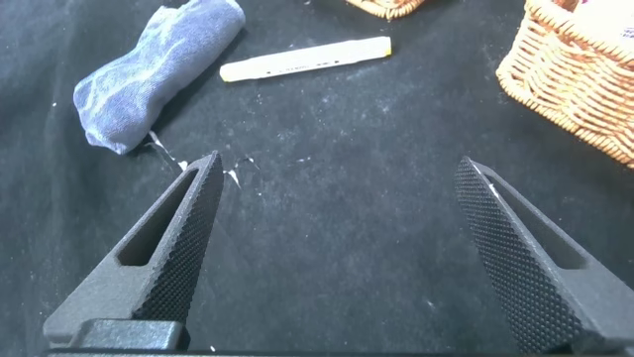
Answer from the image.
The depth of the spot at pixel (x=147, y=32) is 0.337 meters.
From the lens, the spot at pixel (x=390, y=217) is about 0.215 meters away.
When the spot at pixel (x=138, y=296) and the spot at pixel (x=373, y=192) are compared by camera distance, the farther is the spot at pixel (x=373, y=192).
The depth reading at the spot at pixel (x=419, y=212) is 0.211 meters.
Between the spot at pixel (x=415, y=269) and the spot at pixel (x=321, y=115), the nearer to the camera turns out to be the spot at pixel (x=415, y=269).
